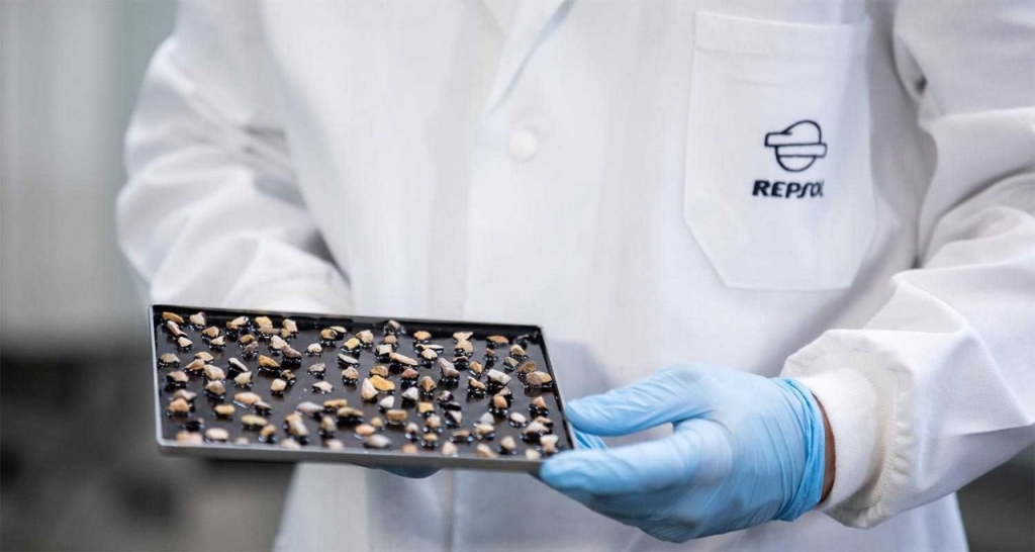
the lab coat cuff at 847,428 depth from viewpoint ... 93.8 cm
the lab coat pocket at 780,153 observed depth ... 102.7 cm
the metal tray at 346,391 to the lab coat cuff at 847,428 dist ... 29.4 cm
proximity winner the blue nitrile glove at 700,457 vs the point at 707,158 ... the blue nitrile glove at 700,457
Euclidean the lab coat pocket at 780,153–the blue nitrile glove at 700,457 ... 23.7 cm
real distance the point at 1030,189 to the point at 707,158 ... 20.6 cm
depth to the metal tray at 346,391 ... 93.1 cm
